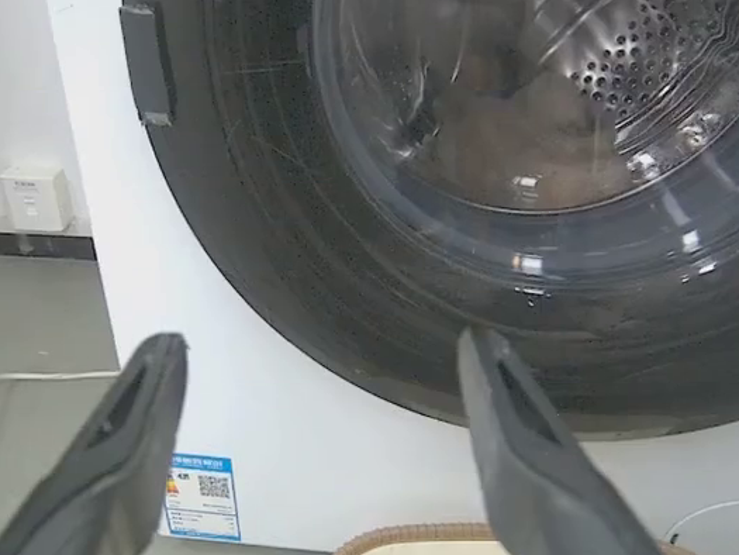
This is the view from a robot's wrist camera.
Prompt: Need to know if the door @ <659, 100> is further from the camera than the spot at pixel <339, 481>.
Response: Nope.

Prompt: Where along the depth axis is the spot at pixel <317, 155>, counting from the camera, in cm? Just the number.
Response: 41.8

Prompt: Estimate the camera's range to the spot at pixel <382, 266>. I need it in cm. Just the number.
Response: 43.5

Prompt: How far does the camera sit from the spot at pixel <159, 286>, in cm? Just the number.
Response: 47.9

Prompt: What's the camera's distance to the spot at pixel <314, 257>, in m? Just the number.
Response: 0.426

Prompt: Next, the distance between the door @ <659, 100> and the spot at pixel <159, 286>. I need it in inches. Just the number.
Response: 13.6

